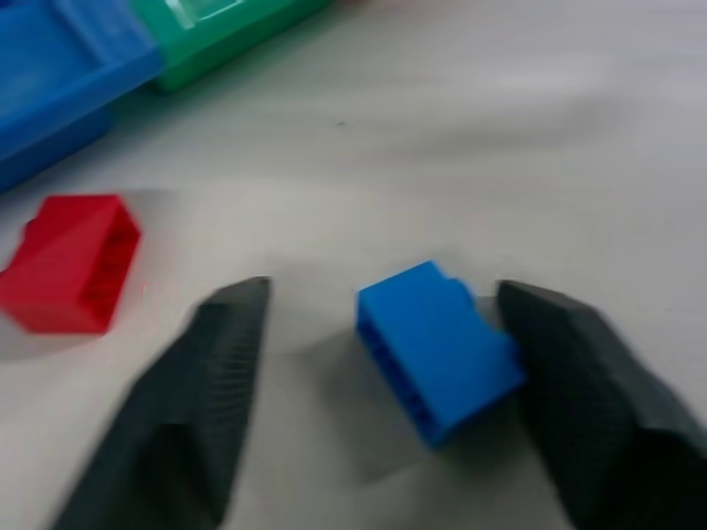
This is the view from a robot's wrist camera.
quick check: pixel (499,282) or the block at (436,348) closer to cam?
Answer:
block at (436,348)
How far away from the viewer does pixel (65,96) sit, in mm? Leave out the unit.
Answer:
121
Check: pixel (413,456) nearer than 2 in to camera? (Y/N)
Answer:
N
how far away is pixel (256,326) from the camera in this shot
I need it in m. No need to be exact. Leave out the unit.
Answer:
0.10
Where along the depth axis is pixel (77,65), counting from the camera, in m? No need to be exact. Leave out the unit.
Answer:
0.12
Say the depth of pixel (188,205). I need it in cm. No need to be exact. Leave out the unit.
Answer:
14
